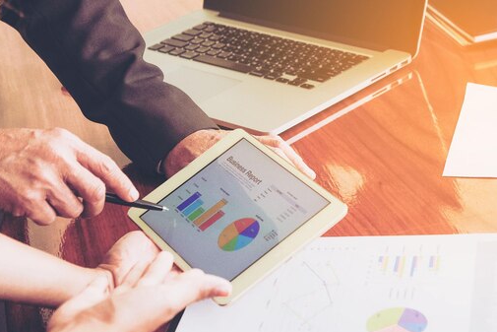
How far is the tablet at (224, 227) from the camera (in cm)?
74.4
